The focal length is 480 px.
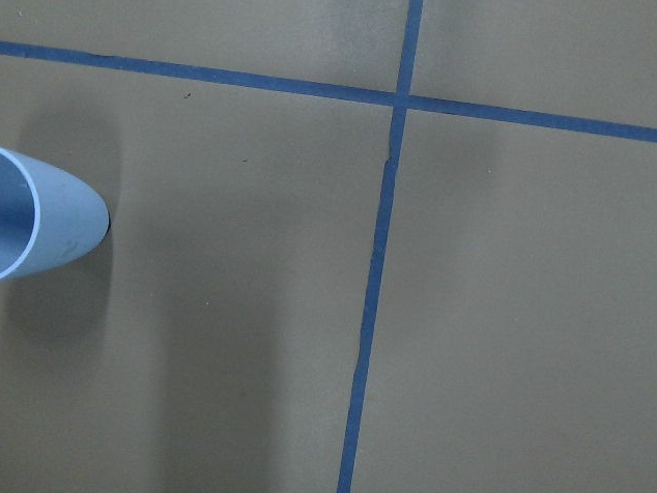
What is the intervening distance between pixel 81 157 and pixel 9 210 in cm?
6.2

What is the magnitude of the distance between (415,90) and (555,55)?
10.7cm

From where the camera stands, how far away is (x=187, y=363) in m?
0.367

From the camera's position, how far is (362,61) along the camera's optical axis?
1.171ft

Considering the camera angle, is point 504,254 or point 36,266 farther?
point 504,254

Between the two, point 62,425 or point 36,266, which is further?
point 62,425

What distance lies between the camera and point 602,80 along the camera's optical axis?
1.160 feet

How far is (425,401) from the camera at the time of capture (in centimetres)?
36.3

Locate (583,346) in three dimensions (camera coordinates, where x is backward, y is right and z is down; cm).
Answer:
(-36.0, 19.2, 7.5)

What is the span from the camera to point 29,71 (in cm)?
36.3

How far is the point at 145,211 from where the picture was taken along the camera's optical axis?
1.195ft

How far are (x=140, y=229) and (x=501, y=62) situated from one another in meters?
0.298

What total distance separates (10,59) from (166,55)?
12.0cm

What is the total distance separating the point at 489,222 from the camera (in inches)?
14.12

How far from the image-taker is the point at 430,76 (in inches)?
14.03

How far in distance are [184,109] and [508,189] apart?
0.250 m

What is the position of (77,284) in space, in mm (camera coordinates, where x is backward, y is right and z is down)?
(-367, -192, 29)

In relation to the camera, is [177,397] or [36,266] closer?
[36,266]

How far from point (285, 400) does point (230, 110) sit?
22.4 cm

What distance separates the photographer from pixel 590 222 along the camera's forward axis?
35.7cm

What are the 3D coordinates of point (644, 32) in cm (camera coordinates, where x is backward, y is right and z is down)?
(-35.2, 23.4, -15.9)
